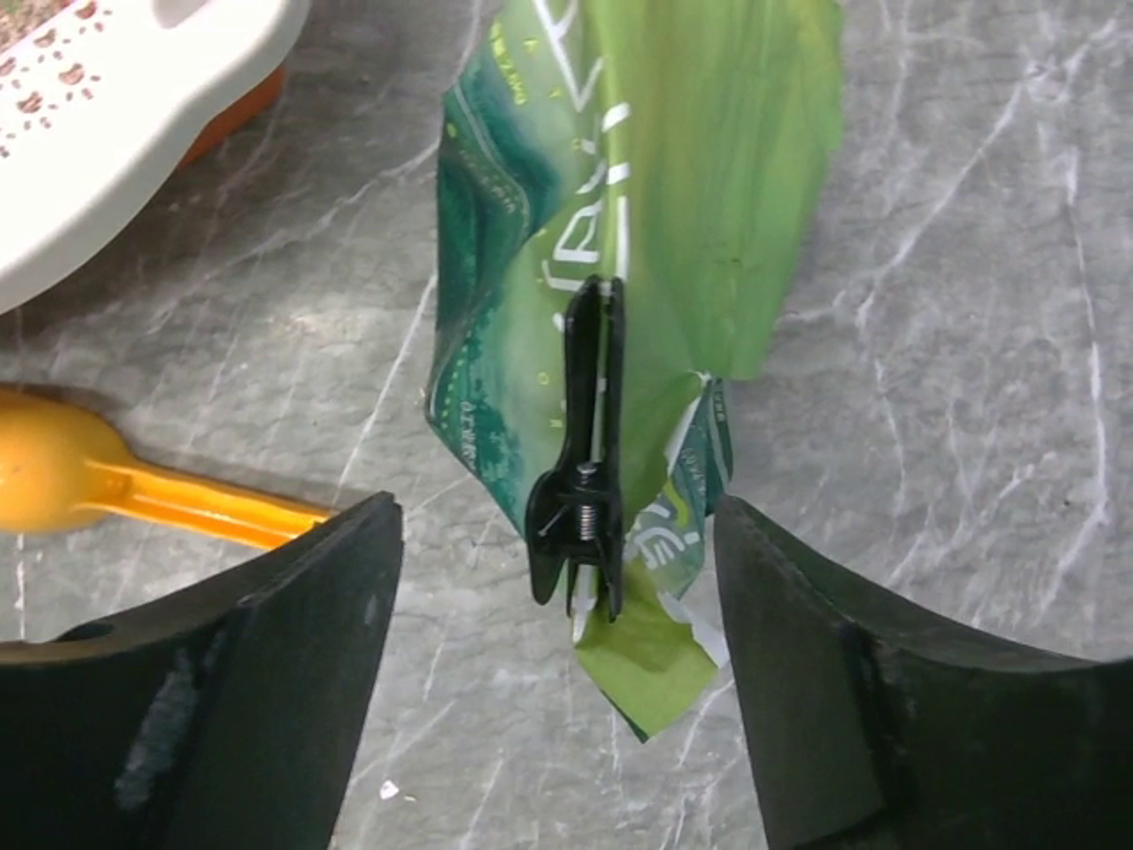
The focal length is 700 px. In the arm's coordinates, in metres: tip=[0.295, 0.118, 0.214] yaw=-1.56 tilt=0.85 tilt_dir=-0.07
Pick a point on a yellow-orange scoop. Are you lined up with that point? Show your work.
Yellow-orange scoop: at (68, 470)
Going straight down, the gripper lands at: (553, 503)
Gap right in the picture ≈ -0.202 m
Gap up in the picture ≈ -0.008 m, ignoring height (the point only appears above the landing spot because of the viewpoint)
Picture right, in the arm's axes = (cos(yaw), sin(yaw)) = (cos(-1.56), sin(-1.56)) = (0.011, -1.000)
Picture up, in the arm's axes = (-sin(yaw), cos(yaw)) = (1.000, 0.011)
Move = gap right × picture right + gap up × picture up = -0.202 × (0.011, -1.000) + (-0.008) × (1.000, 0.011) = (-0.010, 0.202) m
Goal = tip + move = (0.295, 0.118) + (-0.010, 0.202) = (0.285, 0.320) m
Distance to move = √((-0.010)² + 0.202²) = 0.202 m
Lined up (within 0.02 m)? 0.202 ≥ 0.02, so no
